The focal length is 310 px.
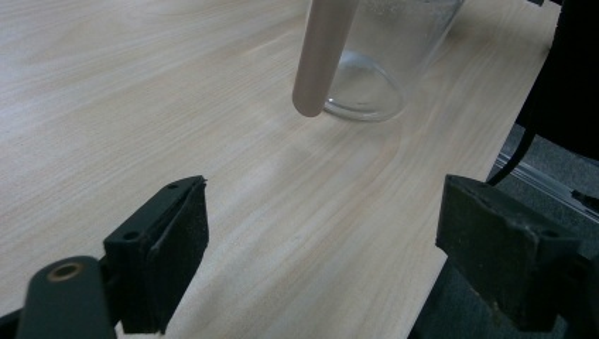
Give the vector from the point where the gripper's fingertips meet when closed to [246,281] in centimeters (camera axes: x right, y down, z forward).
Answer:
(-3.1, 3.7, 0.8)

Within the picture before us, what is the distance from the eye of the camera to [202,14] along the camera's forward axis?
242mm

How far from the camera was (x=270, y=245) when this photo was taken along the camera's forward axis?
13.3 centimetres

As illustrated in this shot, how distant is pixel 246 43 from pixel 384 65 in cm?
11.5

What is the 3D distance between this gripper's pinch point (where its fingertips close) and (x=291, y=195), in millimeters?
40

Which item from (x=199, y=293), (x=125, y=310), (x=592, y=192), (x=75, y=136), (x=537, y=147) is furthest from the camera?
(x=537, y=147)

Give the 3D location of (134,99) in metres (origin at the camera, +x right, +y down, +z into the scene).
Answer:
(-0.093, -0.040, 0.173)

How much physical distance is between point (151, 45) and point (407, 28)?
0.164m

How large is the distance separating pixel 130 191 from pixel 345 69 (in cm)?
12.2

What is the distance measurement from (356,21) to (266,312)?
0.133 metres

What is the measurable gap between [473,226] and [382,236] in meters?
0.068

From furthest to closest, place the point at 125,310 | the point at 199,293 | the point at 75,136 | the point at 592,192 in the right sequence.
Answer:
the point at 592,192 → the point at 75,136 → the point at 199,293 → the point at 125,310

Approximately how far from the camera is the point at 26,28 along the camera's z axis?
19.5 centimetres

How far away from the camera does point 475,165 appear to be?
186 millimetres

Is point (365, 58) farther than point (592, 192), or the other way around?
point (592, 192)

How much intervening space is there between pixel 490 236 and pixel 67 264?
9.3 centimetres

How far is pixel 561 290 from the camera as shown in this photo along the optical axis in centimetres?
6.1

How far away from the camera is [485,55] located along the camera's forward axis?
0.920 feet

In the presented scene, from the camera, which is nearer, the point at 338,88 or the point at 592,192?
the point at 338,88

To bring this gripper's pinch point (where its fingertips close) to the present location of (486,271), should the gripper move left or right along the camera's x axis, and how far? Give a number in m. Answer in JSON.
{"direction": "right", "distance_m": 0.036}

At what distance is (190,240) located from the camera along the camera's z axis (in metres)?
0.084

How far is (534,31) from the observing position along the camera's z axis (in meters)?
0.333

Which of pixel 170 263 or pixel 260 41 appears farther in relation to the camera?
pixel 260 41

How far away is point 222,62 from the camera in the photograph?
20.7 cm

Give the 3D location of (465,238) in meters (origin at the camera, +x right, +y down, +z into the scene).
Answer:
(0.045, 0.018, 0.082)

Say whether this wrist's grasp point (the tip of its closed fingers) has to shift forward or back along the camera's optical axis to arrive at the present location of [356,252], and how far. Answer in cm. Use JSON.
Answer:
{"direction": "forward", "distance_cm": 2.4}

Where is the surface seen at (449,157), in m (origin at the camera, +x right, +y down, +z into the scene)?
(0.092, -0.008, 0.187)
